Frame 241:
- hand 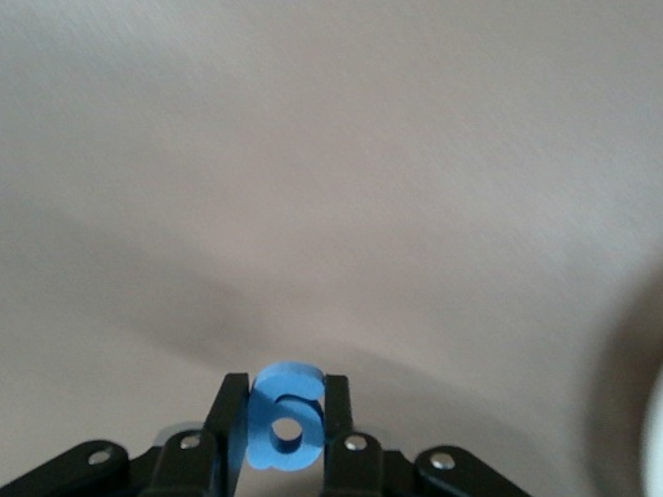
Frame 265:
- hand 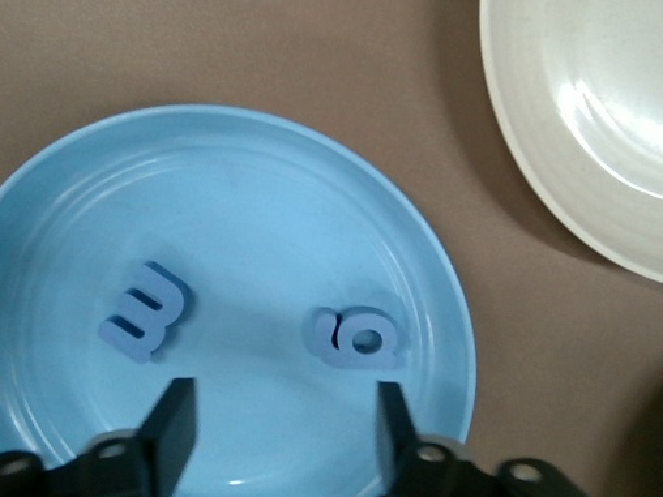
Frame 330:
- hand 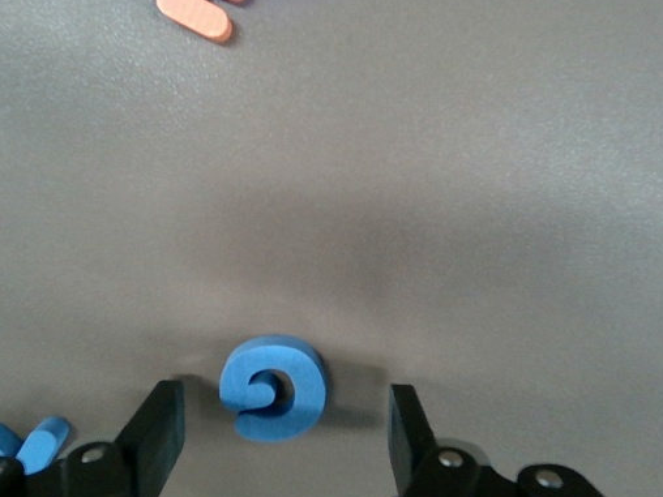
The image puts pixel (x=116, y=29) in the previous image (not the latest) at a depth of 18.5cm.
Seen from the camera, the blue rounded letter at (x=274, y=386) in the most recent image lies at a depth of 15.5cm.
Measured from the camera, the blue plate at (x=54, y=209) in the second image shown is 18.6cm away.
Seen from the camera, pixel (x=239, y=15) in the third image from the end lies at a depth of 18.7cm.
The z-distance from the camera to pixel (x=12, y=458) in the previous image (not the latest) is 11.2cm.
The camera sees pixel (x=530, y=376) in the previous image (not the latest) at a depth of 21.3cm.
